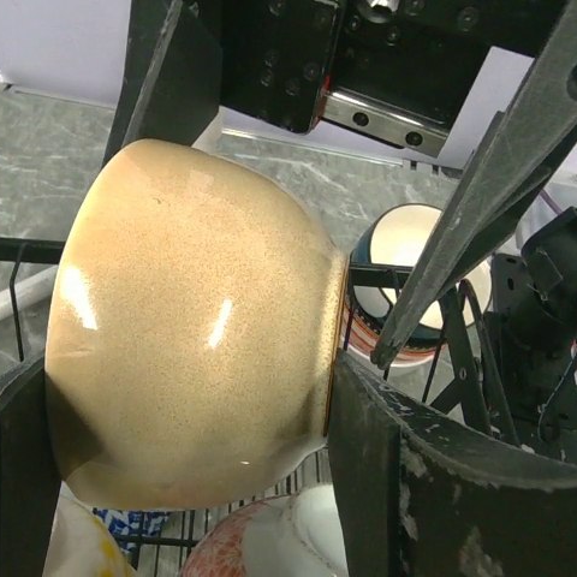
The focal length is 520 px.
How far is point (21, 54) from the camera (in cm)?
76.8
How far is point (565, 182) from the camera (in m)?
0.679
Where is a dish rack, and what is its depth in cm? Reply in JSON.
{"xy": [158, 552], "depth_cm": 39.7}
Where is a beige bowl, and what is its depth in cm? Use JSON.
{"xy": [196, 305], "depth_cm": 11.6}
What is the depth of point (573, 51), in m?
0.114
